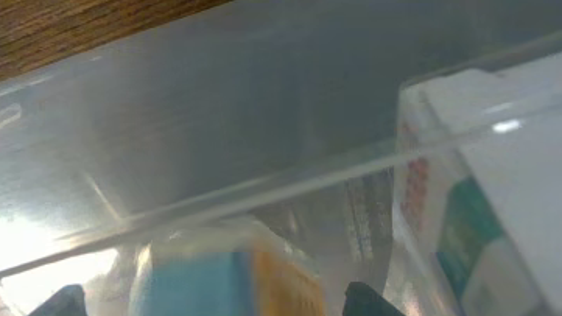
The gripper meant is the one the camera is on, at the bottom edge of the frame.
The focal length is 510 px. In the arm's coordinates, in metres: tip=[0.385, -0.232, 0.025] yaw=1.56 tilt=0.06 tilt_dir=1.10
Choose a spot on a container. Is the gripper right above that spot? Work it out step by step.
Container: at (214, 120)
Where the gripper would land: (211, 209)
Offset right in the image ~ 0.001 m
Offset up in the image ~ 0.024 m
Image right, in the arm's axes = (cos(yaw), sin(yaw)) = (cos(1.56), sin(1.56)) = (0.011, 1.000)
Image up, in the arm's axes = (-sin(yaw), cos(yaw)) = (-1.000, 0.011)
Move = offset right * image right + offset up * image up = 0.001 * (0.011, 1.000) + 0.024 * (-1.000, 0.011) = (-0.024, 0.001) m
Goal = tip + move = (0.385, -0.232) + (-0.024, 0.001) = (0.361, -0.231) m
Distance to move = sqrt((-0.024)**2 + 0.001**2) = 0.024 m
Lined up (within 0.02 m)? 0.024 >= 0.02, so no
